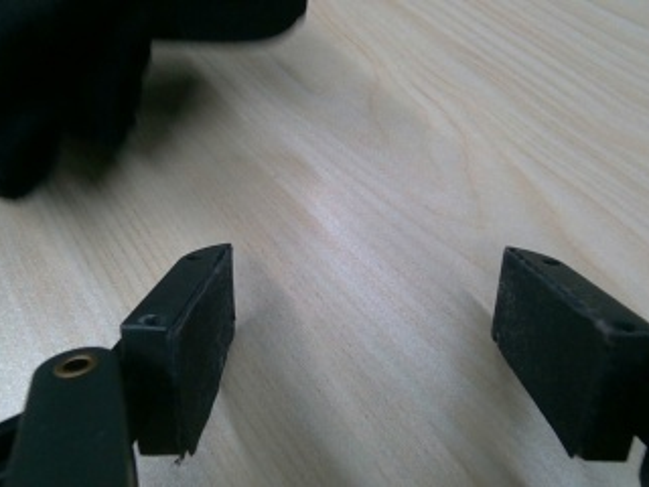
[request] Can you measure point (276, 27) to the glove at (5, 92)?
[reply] 2.6 inches
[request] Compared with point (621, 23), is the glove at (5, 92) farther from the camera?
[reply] no
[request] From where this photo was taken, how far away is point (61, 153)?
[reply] 5.3 inches
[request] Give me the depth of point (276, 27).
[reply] 4.6 inches
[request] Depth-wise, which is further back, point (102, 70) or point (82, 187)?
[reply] point (82, 187)
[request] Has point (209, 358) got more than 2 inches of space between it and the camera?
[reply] yes
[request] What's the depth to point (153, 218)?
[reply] 4.9 inches
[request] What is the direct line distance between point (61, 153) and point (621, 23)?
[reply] 8.2 inches
